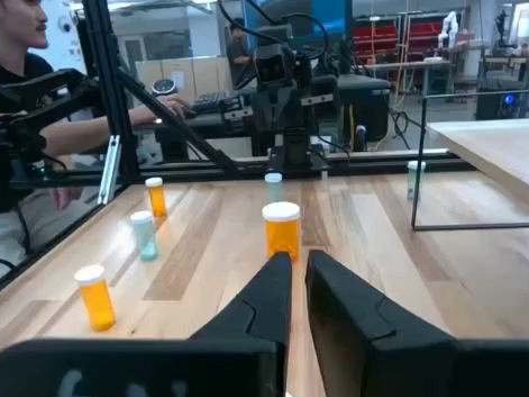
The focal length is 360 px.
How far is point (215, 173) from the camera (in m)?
0.78
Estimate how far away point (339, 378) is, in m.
0.08
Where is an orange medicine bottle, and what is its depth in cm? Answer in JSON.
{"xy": [89, 276], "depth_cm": 34.1}
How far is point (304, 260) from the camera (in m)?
0.46
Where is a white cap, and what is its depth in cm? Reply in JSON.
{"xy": [281, 211], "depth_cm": 43.3}
